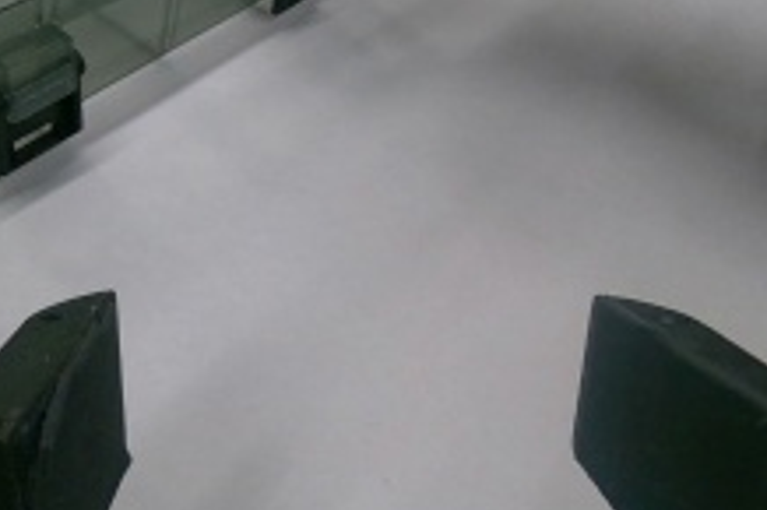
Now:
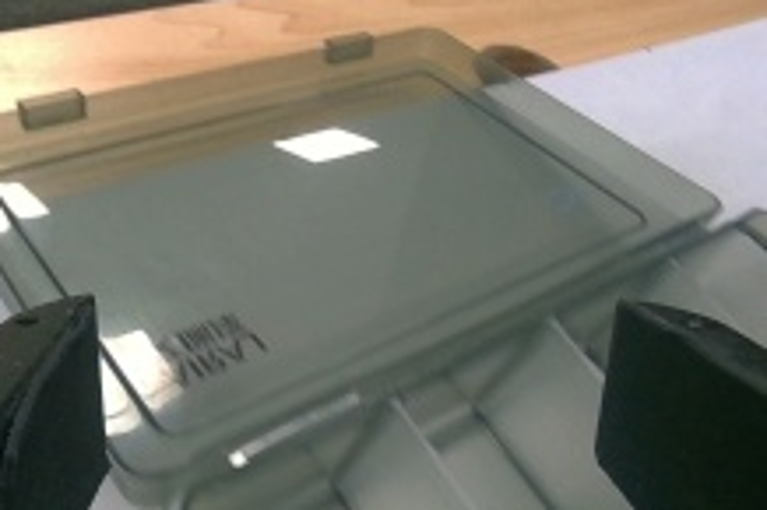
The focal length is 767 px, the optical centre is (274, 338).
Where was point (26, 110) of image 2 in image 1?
out of view
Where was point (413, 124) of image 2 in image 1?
out of view
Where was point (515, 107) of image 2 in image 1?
out of view
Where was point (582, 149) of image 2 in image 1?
out of view
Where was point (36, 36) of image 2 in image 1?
out of view
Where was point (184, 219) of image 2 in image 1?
out of view
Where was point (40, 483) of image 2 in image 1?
on the gripper
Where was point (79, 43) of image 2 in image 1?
out of view
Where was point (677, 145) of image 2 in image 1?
out of view
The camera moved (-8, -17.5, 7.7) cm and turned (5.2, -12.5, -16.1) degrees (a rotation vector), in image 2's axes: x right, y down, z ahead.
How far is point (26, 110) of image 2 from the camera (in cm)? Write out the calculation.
In image 1: out of view, so can't triangulate
Estimated depth ≈ 22.4 cm
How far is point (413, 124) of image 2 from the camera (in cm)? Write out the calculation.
In image 1: out of view, so can't triangulate
Estimated depth ≈ 27.1 cm
